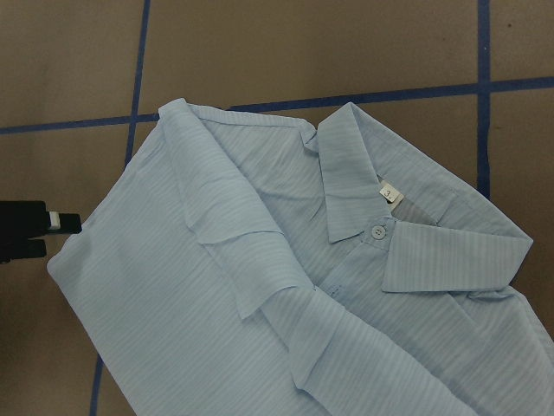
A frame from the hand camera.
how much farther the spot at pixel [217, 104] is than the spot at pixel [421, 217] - 10cm
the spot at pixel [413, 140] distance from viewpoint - 37cm
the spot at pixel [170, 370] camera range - 42cm
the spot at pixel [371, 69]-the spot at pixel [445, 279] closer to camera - The spot at pixel [445, 279]
